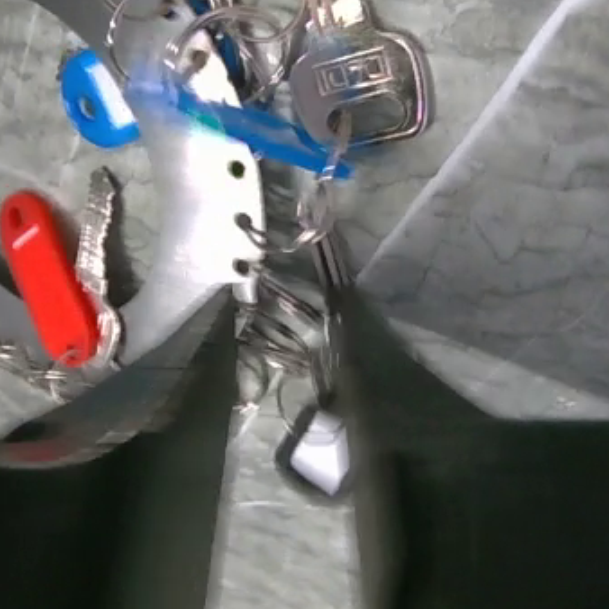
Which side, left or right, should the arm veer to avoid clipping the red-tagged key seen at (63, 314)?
right

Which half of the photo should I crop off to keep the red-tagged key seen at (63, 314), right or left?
right

